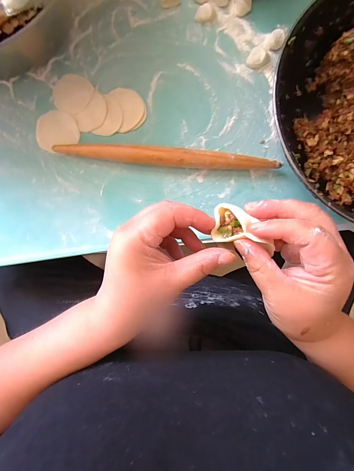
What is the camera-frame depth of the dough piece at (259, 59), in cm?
36.5
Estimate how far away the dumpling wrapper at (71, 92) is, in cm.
36.4
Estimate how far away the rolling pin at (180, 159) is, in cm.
35.7
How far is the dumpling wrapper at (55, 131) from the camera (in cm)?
36.3
